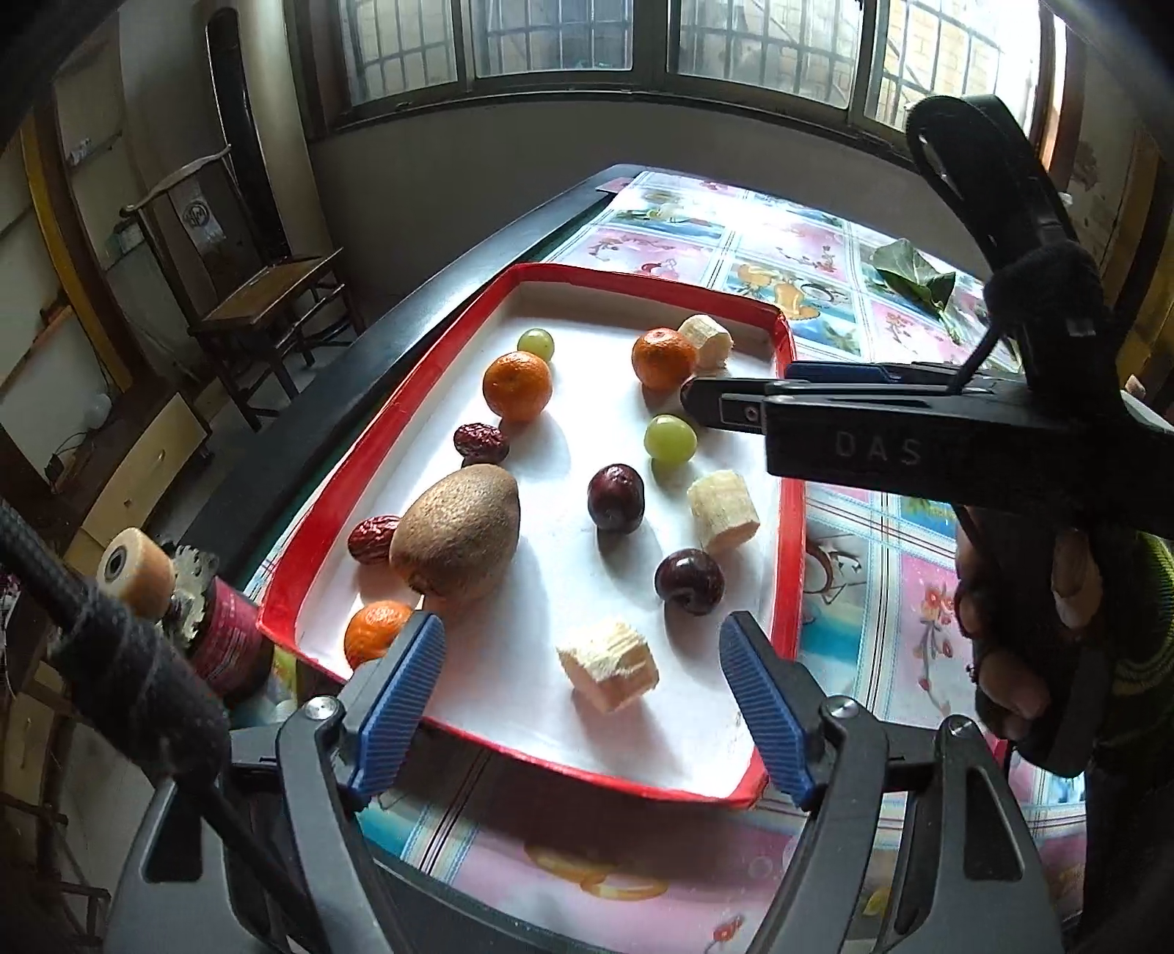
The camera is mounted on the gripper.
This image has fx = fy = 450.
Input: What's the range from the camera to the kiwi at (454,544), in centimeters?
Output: 15.2
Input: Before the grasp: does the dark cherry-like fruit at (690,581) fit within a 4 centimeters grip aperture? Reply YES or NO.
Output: YES
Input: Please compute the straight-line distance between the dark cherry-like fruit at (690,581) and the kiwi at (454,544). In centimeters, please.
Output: 8.7
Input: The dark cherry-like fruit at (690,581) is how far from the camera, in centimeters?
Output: 16.4
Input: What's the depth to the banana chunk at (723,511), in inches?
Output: 7.1
